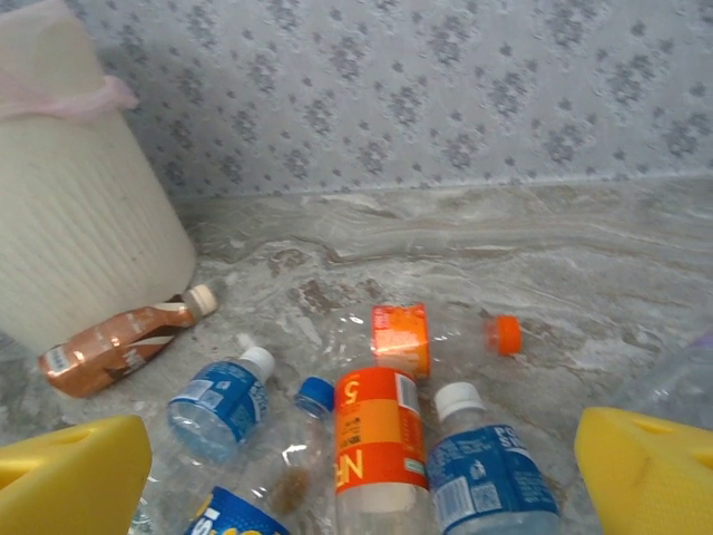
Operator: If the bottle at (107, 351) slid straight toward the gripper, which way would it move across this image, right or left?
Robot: right
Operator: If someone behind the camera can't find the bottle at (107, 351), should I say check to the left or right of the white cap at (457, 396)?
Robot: left
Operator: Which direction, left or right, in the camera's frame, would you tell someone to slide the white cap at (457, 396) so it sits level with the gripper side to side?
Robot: left
